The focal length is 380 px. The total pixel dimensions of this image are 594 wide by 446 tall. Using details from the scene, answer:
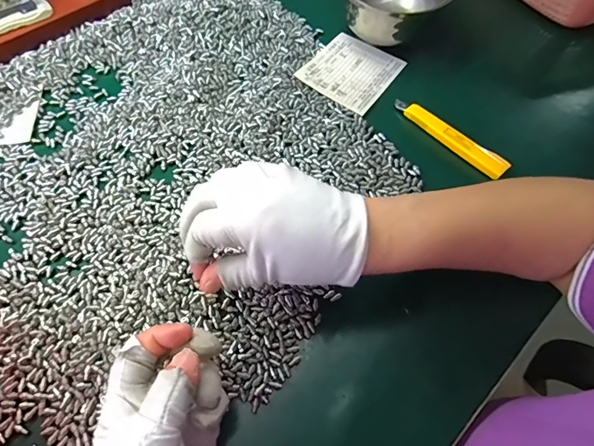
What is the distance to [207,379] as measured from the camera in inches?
8.74

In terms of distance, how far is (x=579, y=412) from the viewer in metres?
0.251

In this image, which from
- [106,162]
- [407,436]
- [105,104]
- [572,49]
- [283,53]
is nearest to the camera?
[407,436]

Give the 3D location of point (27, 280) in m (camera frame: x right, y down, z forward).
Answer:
(-0.222, 0.047, 0.301)

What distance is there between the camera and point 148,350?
0.737 ft

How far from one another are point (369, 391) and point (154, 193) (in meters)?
0.247

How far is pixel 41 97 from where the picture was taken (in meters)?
0.396

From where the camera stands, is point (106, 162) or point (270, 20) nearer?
point (106, 162)

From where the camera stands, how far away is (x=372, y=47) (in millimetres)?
464

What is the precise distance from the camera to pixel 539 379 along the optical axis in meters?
0.507

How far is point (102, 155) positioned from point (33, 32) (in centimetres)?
20.2

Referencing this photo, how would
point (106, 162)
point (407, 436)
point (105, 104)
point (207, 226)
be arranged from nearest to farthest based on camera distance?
1. point (207, 226)
2. point (407, 436)
3. point (106, 162)
4. point (105, 104)

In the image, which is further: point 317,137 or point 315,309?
point 317,137

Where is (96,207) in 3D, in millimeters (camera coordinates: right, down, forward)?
(-184, -14, 338)

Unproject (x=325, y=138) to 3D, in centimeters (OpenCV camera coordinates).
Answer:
(2.8, -8.6, 39.1)

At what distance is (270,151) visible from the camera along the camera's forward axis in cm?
37.8

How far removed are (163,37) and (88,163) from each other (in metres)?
0.184

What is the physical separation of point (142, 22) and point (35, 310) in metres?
0.342

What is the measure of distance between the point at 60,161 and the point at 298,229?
0.275 meters

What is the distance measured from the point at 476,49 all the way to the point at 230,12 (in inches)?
12.18

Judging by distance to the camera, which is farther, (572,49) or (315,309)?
(572,49)

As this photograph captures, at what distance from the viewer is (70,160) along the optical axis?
36.0 centimetres

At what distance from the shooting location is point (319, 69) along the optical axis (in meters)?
0.436
